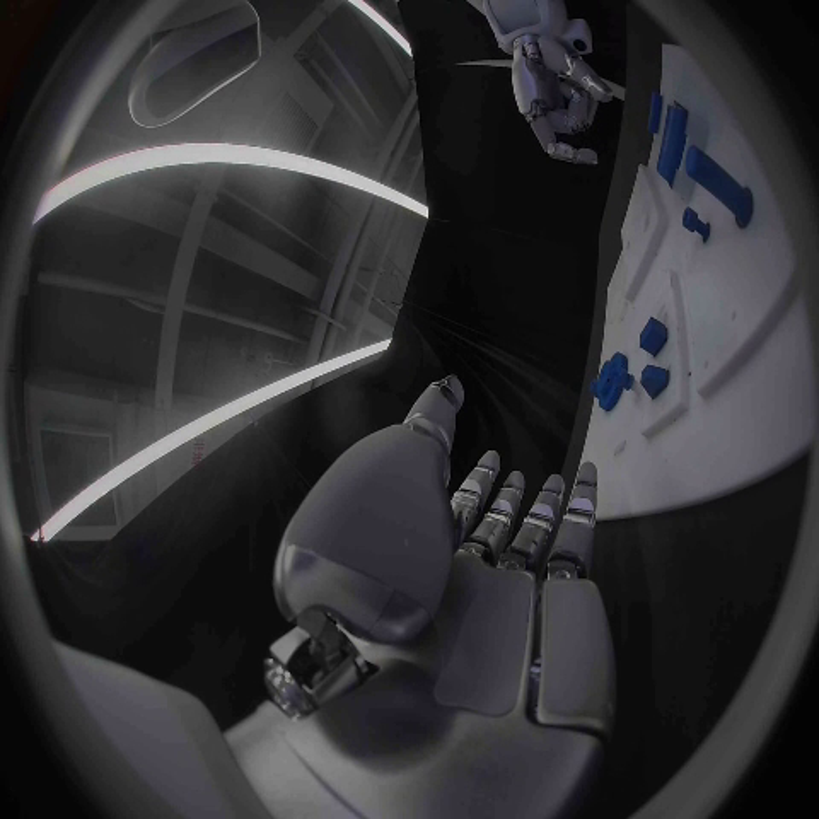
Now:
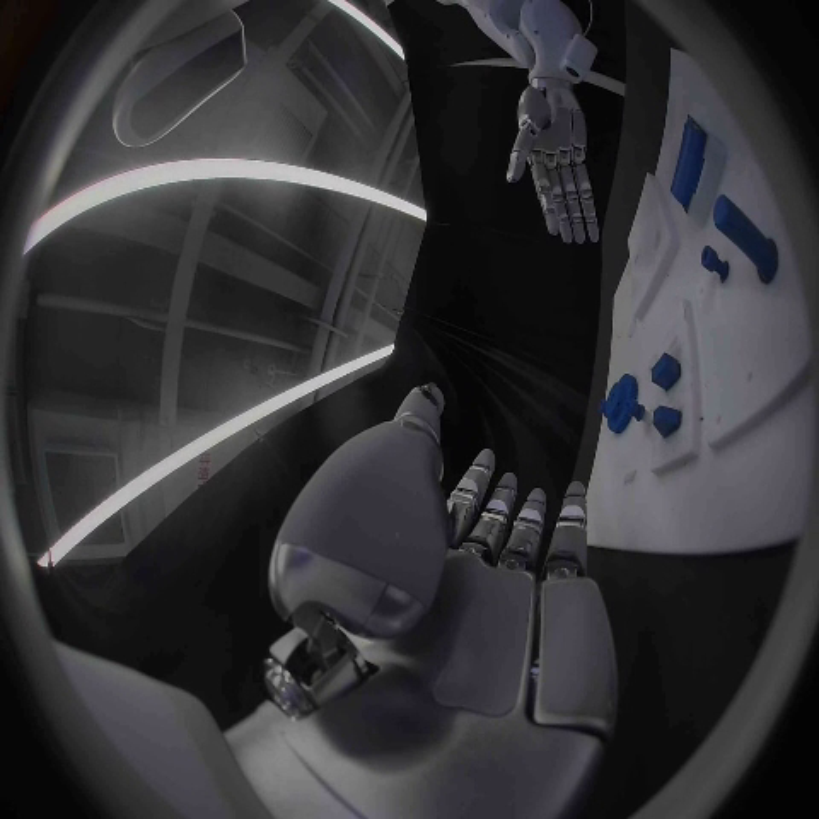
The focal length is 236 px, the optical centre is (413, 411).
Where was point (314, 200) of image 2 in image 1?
[317, 191]
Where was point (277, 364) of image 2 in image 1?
[274, 353]
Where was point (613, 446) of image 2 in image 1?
[604, 423]
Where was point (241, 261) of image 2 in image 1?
[242, 248]
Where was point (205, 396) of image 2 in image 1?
[201, 382]
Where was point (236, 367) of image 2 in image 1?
[233, 354]
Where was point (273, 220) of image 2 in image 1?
[276, 210]
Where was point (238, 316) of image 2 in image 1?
[236, 303]
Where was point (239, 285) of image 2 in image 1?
[239, 272]
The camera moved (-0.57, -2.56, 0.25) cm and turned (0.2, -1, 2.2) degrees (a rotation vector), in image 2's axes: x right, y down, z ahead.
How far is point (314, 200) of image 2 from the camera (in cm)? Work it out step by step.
Match in image 1: (317, 191)
Lens distortion: too large to triangulate
Depth by eye: about 195.6 cm
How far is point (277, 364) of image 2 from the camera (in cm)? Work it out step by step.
Match in image 1: (274, 353)
Lens distortion: too large to triangulate
Depth by eye: about 216.3 cm
